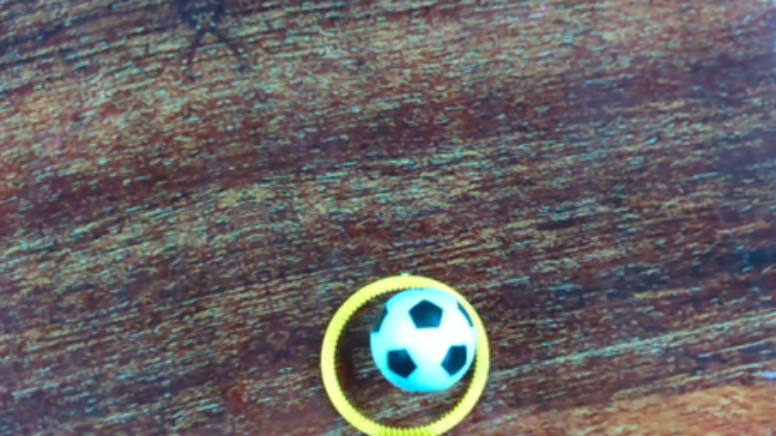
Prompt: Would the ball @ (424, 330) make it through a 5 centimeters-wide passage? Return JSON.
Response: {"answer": true}

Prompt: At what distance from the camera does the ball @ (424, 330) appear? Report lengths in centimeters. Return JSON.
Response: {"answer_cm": 24.0}

